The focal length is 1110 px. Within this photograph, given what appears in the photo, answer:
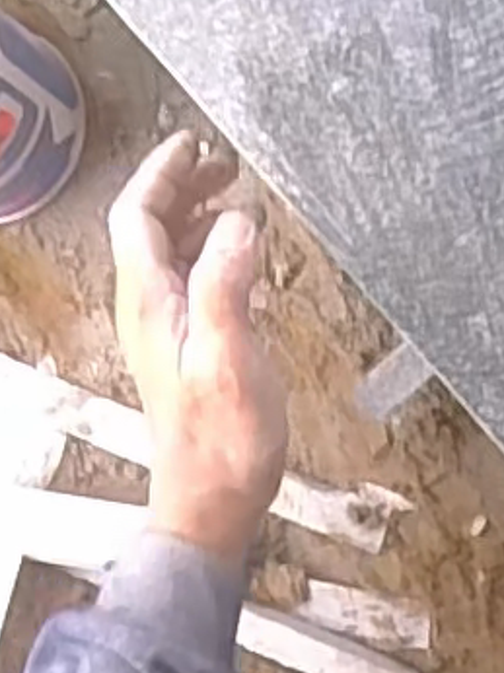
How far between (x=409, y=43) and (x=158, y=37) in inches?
3.81

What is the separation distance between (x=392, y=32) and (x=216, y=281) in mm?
121

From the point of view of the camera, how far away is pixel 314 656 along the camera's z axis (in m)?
0.54

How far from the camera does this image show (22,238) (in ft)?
1.96

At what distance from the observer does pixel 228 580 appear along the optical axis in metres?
0.41

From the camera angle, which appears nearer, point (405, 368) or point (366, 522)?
point (405, 368)

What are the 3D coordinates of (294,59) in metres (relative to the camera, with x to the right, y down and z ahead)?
(0.017, -0.105, 0.433)

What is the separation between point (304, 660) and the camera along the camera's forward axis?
0.55m

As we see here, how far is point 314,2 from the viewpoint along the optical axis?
17.06 inches

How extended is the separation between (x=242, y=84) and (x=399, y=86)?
6.0 cm

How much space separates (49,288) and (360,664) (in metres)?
0.26

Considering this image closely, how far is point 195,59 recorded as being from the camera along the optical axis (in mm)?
438

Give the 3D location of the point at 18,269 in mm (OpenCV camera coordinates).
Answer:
(-125, -35, 602)

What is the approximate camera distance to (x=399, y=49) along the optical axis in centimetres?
42.7

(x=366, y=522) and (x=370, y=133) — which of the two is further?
(x=366, y=522)

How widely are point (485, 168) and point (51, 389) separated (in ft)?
0.92

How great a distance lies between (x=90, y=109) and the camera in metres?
0.59

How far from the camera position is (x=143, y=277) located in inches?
16.58

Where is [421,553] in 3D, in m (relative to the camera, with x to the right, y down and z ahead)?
(0.084, 0.108, 0.543)

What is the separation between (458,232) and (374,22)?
86 mm
